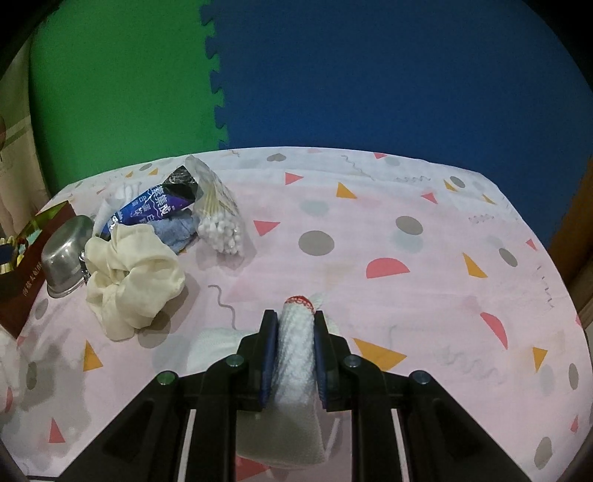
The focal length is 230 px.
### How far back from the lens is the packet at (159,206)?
0.178 meters

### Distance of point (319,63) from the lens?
0.271 meters

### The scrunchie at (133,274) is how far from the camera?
0.117 meters

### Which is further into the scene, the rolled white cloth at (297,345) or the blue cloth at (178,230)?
The blue cloth

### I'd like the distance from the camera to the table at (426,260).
0.179 meters

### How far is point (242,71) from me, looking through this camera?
0.292 meters

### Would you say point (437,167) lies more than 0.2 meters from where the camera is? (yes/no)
Yes

